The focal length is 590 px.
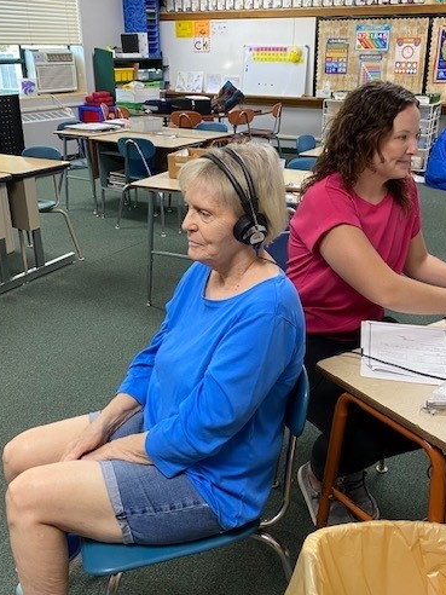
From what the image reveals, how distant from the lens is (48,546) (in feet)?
3.94

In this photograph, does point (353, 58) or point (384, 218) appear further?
point (353, 58)

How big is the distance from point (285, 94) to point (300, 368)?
742 cm

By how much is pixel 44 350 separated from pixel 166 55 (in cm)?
701

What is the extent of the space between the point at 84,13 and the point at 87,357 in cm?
628

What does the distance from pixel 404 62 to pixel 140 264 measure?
482 cm

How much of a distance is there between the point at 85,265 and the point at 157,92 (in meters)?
4.42

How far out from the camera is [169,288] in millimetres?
3807

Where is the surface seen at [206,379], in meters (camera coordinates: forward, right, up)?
(1.19, -0.03, -0.16)

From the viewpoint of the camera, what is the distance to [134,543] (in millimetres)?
1214

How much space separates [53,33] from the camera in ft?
24.2

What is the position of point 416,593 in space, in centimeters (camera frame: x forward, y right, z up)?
(112, 37, -56)

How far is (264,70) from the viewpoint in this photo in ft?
26.6

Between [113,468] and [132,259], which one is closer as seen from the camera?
[113,468]

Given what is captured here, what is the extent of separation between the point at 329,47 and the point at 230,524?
7.44 m

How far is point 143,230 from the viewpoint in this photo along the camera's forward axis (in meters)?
5.03

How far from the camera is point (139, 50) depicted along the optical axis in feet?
27.1

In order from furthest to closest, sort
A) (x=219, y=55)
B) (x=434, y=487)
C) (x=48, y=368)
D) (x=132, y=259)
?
1. (x=219, y=55)
2. (x=132, y=259)
3. (x=48, y=368)
4. (x=434, y=487)

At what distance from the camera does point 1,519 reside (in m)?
1.90

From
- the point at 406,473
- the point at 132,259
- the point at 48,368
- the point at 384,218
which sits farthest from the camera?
the point at 132,259

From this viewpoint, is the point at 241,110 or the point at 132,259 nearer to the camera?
the point at 132,259

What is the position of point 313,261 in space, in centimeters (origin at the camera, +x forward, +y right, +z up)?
(170, 26, 10)

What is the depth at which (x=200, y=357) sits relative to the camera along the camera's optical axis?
4.09 ft
